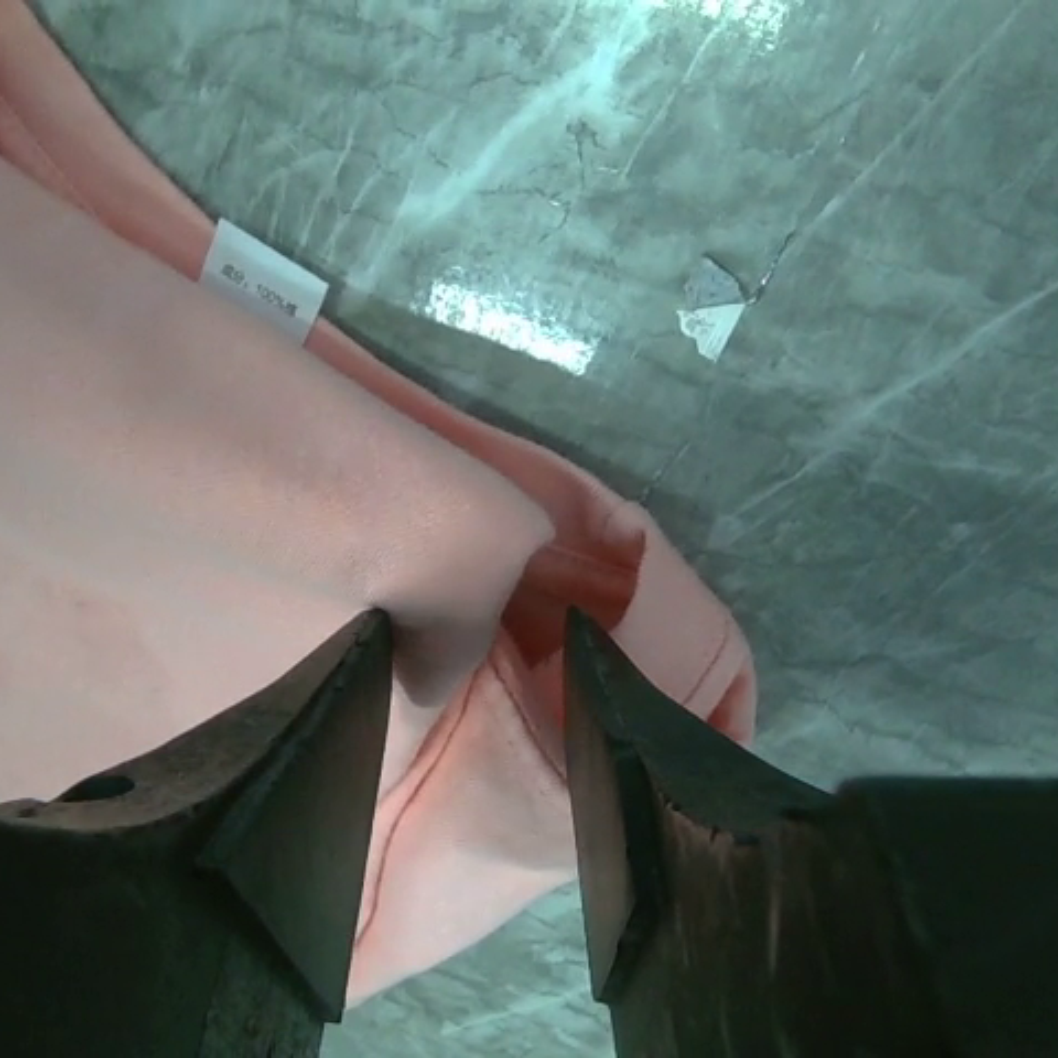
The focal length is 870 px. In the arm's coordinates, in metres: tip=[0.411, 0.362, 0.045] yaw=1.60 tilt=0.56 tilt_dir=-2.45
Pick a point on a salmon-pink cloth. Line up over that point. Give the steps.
Salmon-pink cloth: pixel (82, 501)
Where the gripper would land: (480, 624)
Gap right in the image ≈ -0.079 m
Gap up in the image ≈ 0.014 m
Image right, in the arm's axes = (cos(yaw), sin(yaw)) = (cos(1.60), sin(1.60)) = (-0.029, 1.000)
Image up, in the arm's axes = (-sin(yaw), cos(yaw)) = (-1.000, -0.029)
Move = gap right * image right + gap up * image up = -0.079 * (-0.029, 1.000) + 0.014 * (-1.000, -0.029) = (-0.012, -0.079) m
New position = tip + move = (0.411, 0.362) + (-0.012, -0.079) = (0.399, 0.283) m
Length of the move = sqrt((-0.012)^2 + (-0.079)^2) = 0.080 m
Lined up before the move (within 0.02 m)? 0.080 >= 0.02, so no
